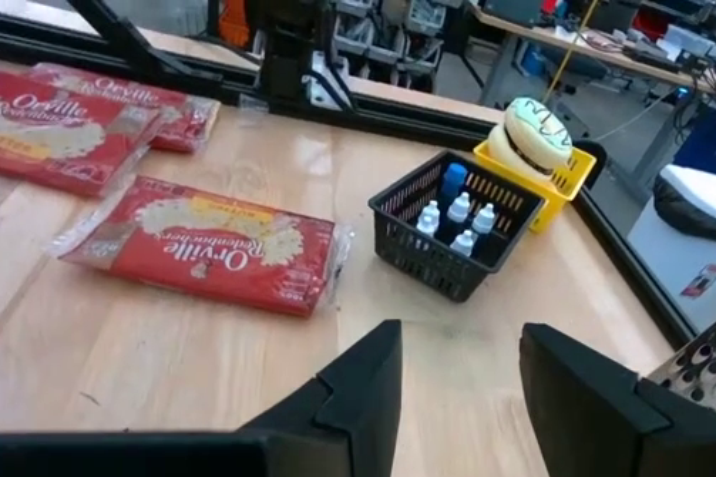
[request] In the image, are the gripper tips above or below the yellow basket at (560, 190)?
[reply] The gripper tips appear below the yellow basket at (560, 190) in the image.
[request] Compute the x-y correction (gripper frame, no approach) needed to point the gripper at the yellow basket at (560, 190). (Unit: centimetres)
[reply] Aligning the claw with the yellow basket at (560, 190) in the gripper's own frame takes 14.1 centimetres to the right and 4.5 centimetres down.
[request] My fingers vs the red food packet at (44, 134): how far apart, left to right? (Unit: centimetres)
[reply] The sideways correction needed to align the end effector with the red food packet at (44, 134) is 30.5 centimetres to the left.
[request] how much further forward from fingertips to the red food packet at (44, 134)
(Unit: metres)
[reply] The remaining forward travel before the fingers are even with the red food packet at (44, 134) is 0.276 metres.
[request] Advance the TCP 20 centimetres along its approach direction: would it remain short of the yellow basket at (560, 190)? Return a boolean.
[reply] True
